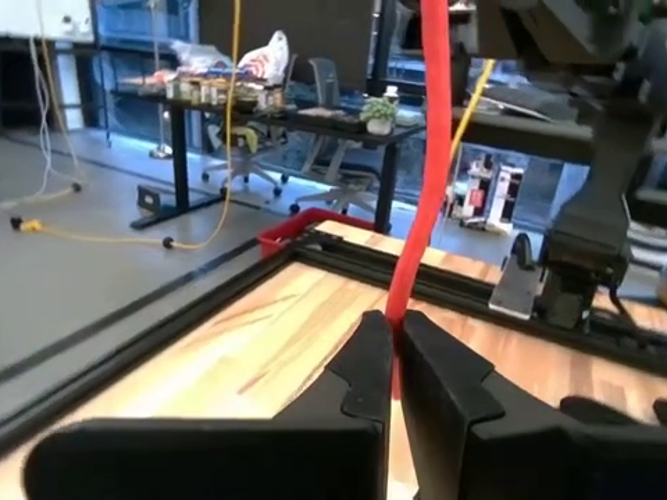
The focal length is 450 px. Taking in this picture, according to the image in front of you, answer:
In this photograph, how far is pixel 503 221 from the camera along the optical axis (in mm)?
3100

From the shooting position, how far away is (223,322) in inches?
19.93

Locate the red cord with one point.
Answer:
[396,300]

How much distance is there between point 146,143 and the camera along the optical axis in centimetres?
424.7

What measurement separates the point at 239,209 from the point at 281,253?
2553 mm

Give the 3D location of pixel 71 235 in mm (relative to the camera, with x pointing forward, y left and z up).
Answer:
(2494, 1445, 80)

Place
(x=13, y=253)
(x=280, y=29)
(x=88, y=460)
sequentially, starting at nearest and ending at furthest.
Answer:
(x=88, y=460), (x=13, y=253), (x=280, y=29)

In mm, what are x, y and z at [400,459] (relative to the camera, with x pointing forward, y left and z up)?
(358, -54, -168)

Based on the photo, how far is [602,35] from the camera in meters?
0.169

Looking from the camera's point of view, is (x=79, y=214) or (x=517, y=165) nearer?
(x=79, y=214)

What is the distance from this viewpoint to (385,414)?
61 millimetres

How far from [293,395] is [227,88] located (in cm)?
192.8

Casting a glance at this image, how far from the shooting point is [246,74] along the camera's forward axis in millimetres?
2351

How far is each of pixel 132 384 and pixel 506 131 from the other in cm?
78.3

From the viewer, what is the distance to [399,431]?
1.264ft

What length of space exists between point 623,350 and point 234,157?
125.55 inches

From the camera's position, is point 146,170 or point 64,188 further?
point 146,170

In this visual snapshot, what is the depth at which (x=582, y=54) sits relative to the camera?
0.175 metres
